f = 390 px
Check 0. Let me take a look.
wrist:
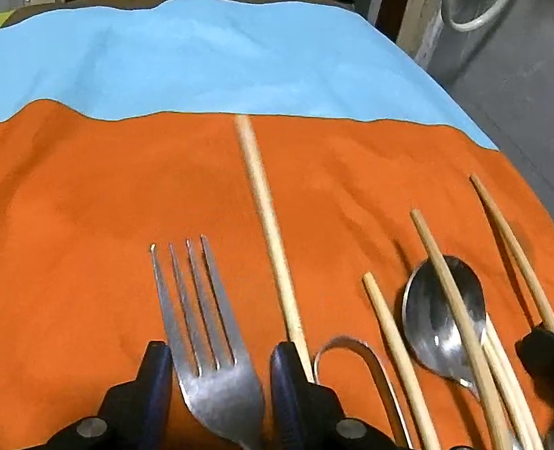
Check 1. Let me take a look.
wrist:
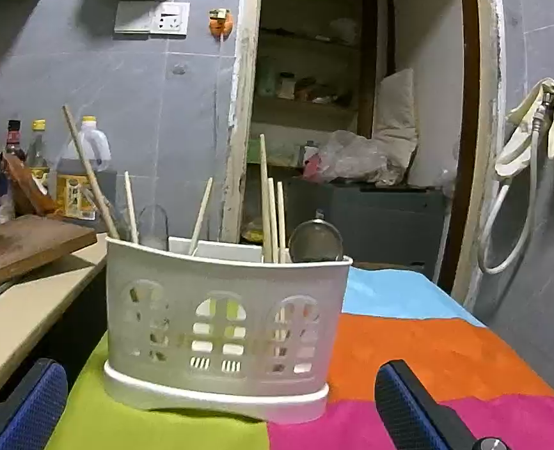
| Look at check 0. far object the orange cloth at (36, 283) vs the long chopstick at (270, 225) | The long chopstick. |
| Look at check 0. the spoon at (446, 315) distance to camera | 13.2 cm. |
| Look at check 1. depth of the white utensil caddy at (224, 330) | 26.1 cm. |
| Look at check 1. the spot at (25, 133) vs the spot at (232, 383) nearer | The spot at (232, 383). |
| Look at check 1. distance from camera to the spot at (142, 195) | 86.8 cm. |
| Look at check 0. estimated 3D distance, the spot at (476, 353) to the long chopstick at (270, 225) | 9.0 cm. |
